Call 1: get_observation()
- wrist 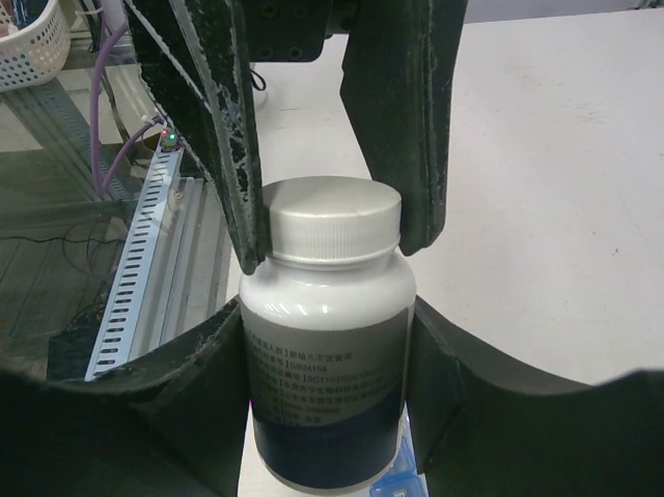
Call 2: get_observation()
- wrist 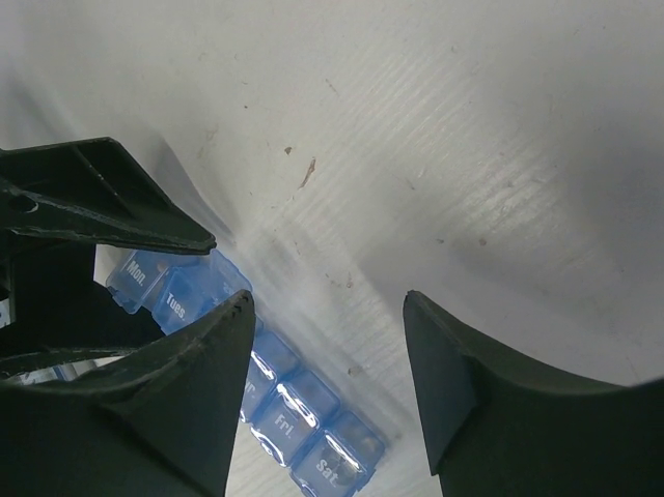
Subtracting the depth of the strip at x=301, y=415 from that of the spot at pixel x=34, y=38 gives 4.3 in.
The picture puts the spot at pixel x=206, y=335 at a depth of 3.9 in.
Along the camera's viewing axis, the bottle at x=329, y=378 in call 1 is 4.0 in out.
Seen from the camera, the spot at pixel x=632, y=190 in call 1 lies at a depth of 18.3 in.
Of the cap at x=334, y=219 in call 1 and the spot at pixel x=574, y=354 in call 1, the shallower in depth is the cap at x=334, y=219 in call 1.
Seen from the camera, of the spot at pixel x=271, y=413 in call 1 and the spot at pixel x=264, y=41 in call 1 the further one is the spot at pixel x=264, y=41 in call 1.
